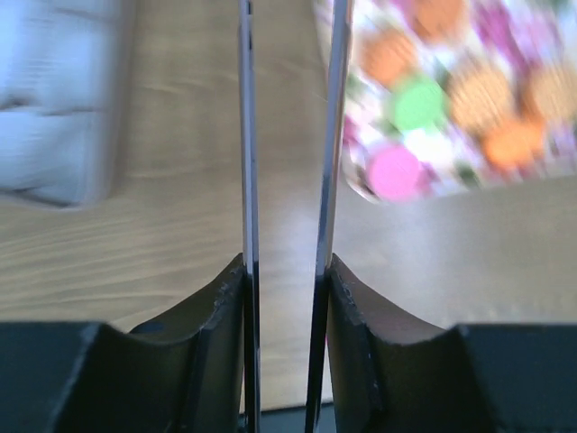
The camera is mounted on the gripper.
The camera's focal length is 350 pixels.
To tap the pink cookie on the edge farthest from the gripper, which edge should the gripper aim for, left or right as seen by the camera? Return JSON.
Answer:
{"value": "right"}
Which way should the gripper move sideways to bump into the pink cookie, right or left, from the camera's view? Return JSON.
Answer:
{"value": "right"}
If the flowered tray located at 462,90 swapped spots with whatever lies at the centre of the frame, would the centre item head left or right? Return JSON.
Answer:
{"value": "right"}
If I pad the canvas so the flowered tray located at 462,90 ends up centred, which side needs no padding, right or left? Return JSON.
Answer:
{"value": "left"}
